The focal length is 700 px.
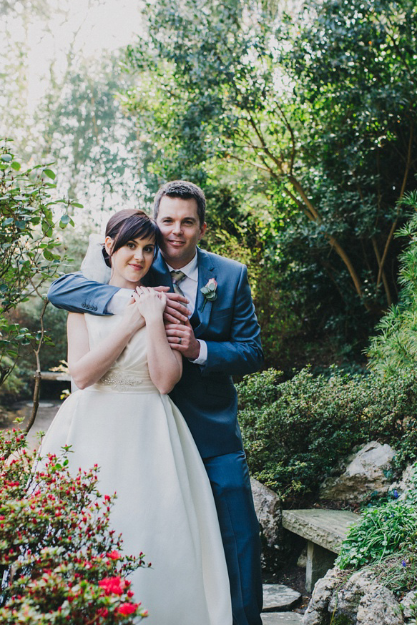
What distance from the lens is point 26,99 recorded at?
1949cm

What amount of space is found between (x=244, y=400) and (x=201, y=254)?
2990 millimetres

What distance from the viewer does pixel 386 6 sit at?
322 inches

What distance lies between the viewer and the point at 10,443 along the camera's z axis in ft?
8.45

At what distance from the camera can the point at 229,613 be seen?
3.02 m

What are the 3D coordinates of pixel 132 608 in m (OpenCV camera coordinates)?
(-0.19, 0.73, 1.69)

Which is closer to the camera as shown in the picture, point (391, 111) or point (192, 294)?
point (192, 294)

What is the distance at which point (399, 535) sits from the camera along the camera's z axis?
11.5 ft

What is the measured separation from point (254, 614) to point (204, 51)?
7.49 metres

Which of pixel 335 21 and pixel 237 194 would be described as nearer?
pixel 335 21

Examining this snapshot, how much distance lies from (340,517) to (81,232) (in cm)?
1578

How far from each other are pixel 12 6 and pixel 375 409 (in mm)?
15525

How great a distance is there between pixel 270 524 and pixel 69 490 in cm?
330

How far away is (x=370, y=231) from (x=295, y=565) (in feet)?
16.4

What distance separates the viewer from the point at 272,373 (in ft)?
21.3

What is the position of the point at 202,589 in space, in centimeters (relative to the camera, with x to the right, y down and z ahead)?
(-3, 117, 288)

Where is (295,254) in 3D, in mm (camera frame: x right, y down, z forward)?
(1255, -820, 10073)

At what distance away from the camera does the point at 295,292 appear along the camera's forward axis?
33.0 ft

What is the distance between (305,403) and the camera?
558cm

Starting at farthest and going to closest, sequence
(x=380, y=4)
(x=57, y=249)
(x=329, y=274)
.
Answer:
1. (x=57, y=249)
2. (x=329, y=274)
3. (x=380, y=4)

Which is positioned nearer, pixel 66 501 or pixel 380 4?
pixel 66 501

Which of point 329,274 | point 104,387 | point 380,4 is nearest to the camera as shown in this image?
point 104,387

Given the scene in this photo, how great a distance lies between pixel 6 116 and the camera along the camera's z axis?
63.0 ft
